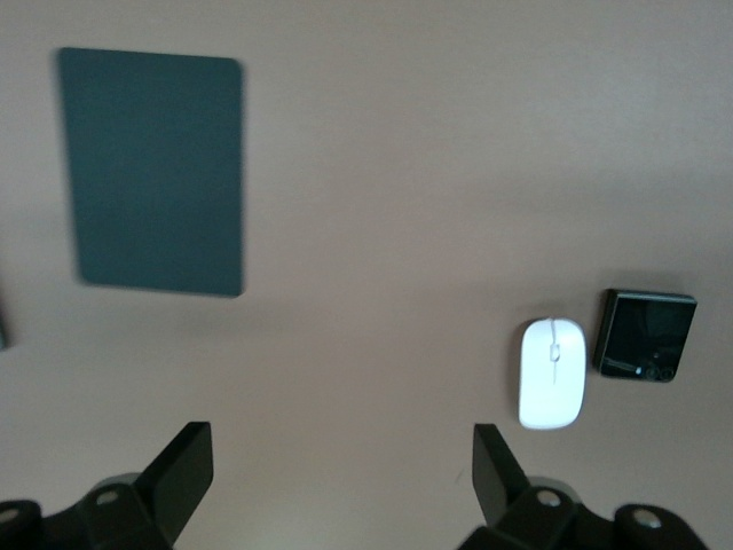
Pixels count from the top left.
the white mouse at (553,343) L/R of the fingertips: right
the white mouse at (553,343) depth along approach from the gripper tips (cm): 23.5
